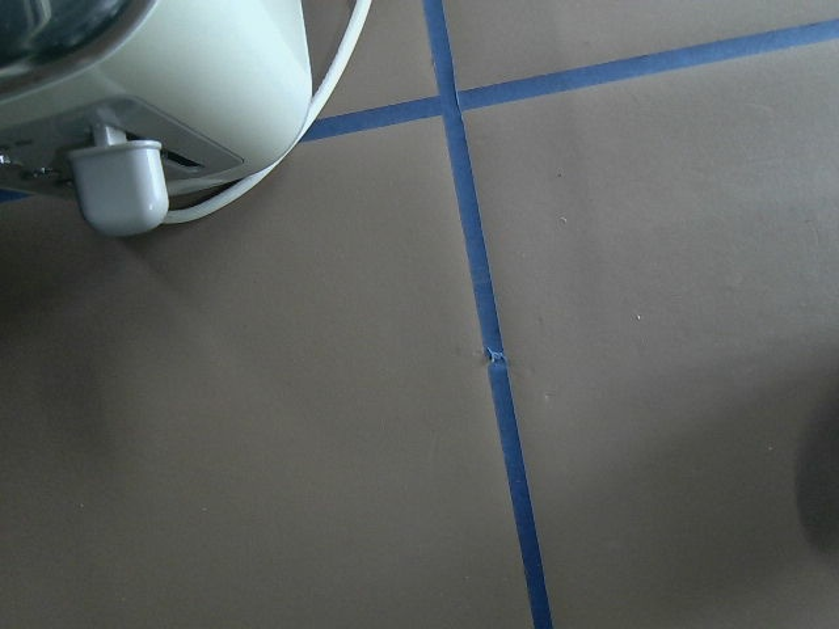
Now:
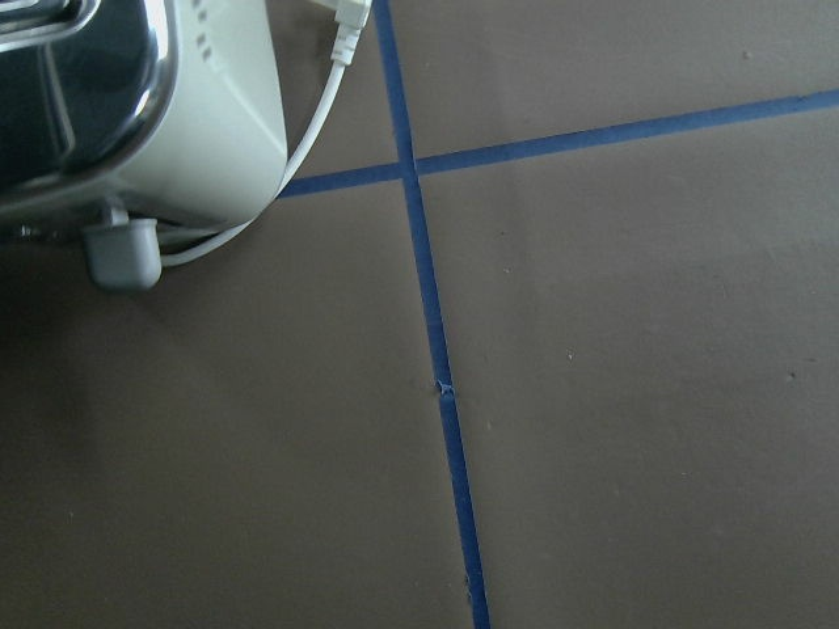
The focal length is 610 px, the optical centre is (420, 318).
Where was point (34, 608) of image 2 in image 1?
[43, 607]
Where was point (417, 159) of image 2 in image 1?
[460, 91]
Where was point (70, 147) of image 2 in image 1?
[43, 21]
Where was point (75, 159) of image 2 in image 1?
[49, 42]
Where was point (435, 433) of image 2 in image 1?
[485, 406]
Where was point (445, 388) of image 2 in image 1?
[495, 356]
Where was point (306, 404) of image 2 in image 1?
[338, 376]
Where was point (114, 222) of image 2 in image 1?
[109, 144]
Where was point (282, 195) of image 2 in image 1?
[307, 138]
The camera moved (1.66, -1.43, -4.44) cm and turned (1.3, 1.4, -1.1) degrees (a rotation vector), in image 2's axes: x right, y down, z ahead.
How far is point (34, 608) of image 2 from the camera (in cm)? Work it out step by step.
Match in image 1: (43, 607)
Lens distortion: small
Without the rotation = (43, 607) rotated by (-1.3, -1.4, 1.1) degrees = (12, 621)
Shift in x = 12 − 34 = -22 px
Pixels from centre = 12 − 420 = -408 px
Depth = (focal length × move right − pixels from centre × move ahead) ÷ shift = (610 × 1.66 − (-408) × (-4.44)) ÷ (-22) = (1012.6 − 1811.52) ÷ (-22) = -798.92 ÷ (-22) = 36.3 cm
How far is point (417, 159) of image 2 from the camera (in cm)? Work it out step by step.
Match in image 1: (460, 91)
Lens distortion: small
Without the rotation = (460, 91) rotated by (-1.3, -1.4, 1.1) degrees = (449, 108)
Shift in y = 108 − 159 = -51 px
Pixels from centre = 108 − 318 = -210 px
Depth = (focal length × move down − pixels from centre × move ahead) ÷ shift = (610 × (-1.43) − (-210) × (-4.44)) ÷ (-51) = (-872.3 − 932.4) ÷ (-51) = -1804.7 ÷ (-51) = 35.4 cm
